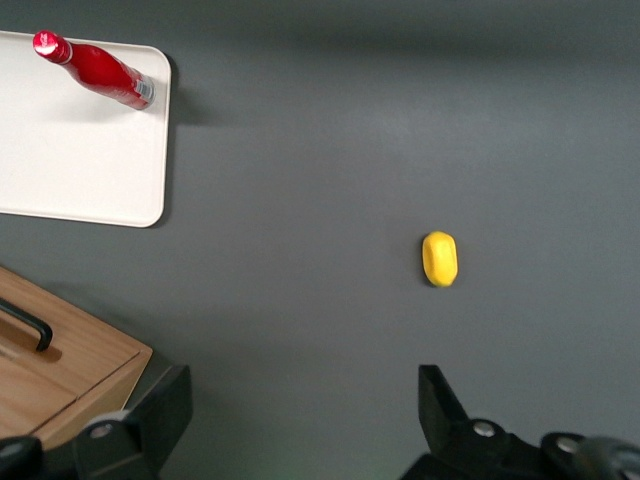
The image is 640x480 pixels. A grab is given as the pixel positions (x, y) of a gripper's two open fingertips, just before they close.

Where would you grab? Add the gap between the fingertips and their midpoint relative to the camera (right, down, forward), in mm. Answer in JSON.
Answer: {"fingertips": [[47, 73], [78, 31]], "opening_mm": 58, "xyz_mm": [-290, -209, 423]}

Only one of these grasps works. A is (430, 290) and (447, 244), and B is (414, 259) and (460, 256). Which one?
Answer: B

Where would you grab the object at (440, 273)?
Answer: [[416, 260], [458, 254]]

